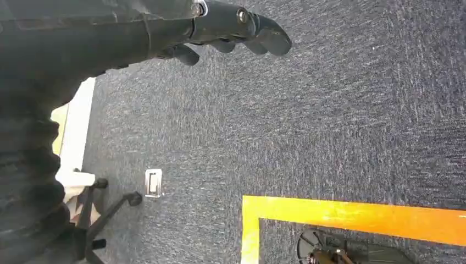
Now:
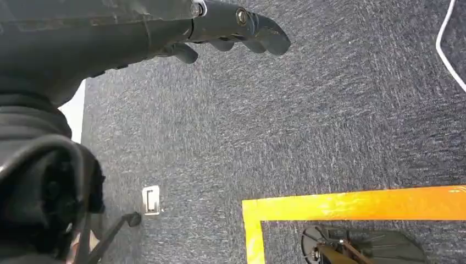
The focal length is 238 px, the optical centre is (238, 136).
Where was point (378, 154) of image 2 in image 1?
[387, 168]
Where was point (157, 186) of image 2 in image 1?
[160, 170]
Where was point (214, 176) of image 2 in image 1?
[217, 167]
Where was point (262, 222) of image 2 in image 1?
[260, 219]
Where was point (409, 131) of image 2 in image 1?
[423, 148]
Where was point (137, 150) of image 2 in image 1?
[144, 132]
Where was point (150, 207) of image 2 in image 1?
[152, 189]
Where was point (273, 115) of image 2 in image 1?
[284, 114]
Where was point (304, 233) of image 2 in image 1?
[301, 236]
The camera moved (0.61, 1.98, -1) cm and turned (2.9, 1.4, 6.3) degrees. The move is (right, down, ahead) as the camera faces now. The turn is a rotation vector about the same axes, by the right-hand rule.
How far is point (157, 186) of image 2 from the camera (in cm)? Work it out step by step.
Same point in image 1: (160, 170)
Lens distortion: small
Corrected for the turn = (160, 170) rotated by (-2.9, -1.4, -6.3) degrees = (158, 192)
Parallax in y = 192 - 186 = 6 px, too small to triangulate
Estimated depth ≈ 101.3 cm
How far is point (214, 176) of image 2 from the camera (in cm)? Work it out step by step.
Same point in image 1: (217, 167)
Lens distortion: small
Corrected for the turn = (217, 167) rotated by (-2.9, -1.4, -6.3) degrees = (215, 182)
Parallax in y = 182 - 176 = 6 px, too small to triangulate
Estimated depth ≈ 80.7 cm
